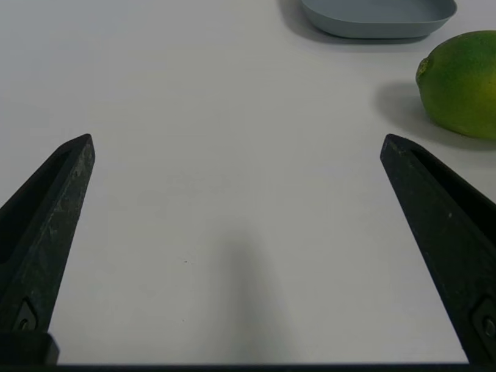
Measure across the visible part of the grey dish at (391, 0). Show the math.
True size ≈ 13.3 cm
Opposite edges: (300, 0), (453, 0)
Size in pixels = 453 - 300 = 153 px
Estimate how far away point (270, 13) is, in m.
0.38
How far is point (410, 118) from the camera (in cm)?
26.4
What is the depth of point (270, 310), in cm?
17.4
